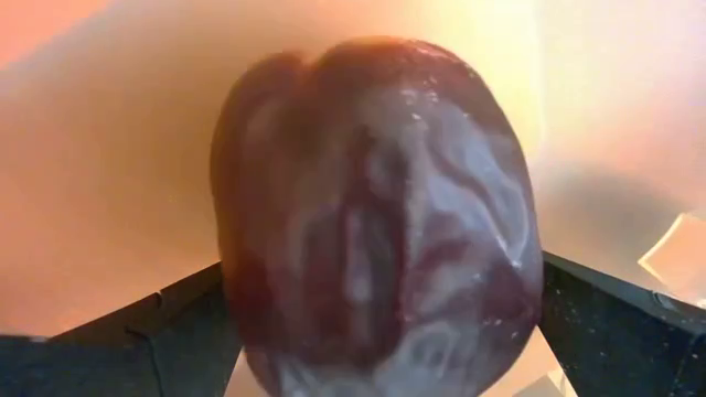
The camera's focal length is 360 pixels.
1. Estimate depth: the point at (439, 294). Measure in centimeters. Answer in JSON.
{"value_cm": 7.0}
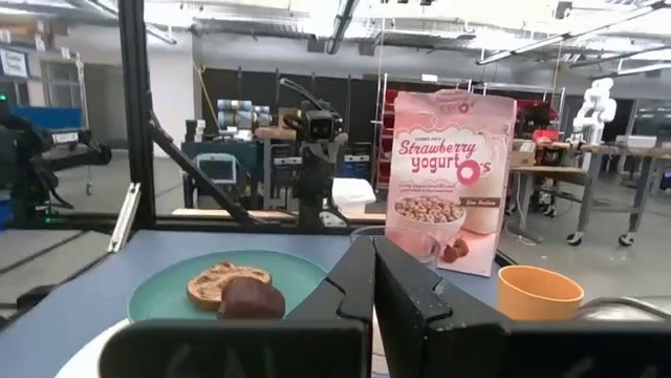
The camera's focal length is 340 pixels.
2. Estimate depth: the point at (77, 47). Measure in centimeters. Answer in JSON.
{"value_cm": 422.6}
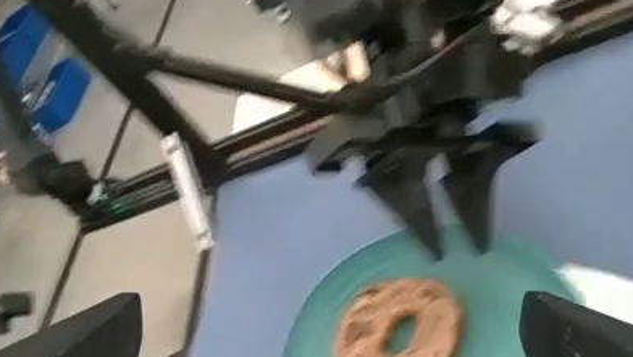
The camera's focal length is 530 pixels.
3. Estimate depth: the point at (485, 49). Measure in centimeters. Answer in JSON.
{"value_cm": 33.7}
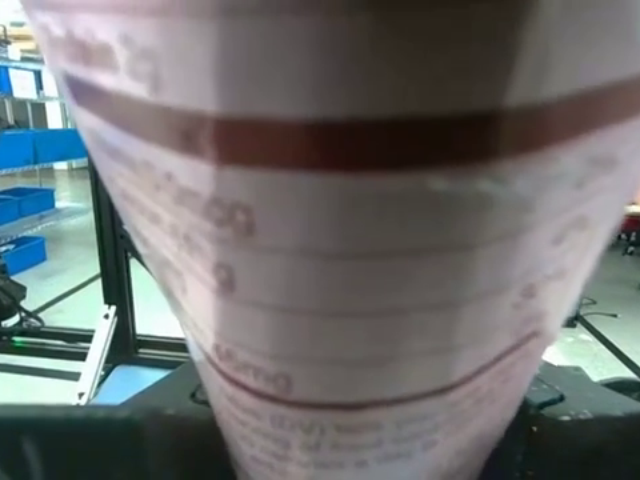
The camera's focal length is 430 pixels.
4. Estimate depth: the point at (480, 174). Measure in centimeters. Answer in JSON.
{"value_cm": 4.1}
